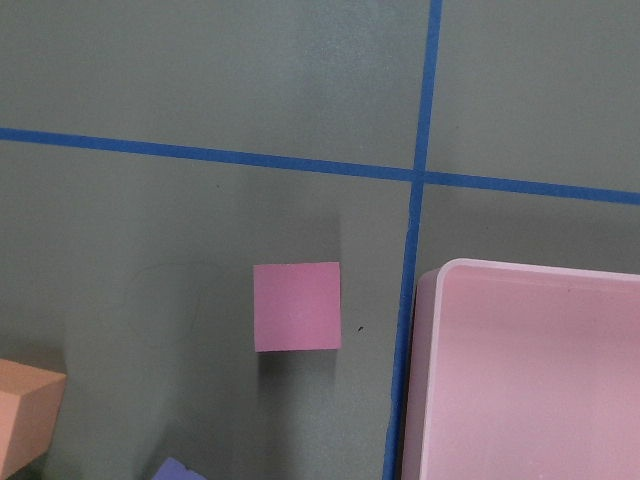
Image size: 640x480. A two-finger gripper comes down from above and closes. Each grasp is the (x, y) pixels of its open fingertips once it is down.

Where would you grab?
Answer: [[245, 303], [353, 301]]

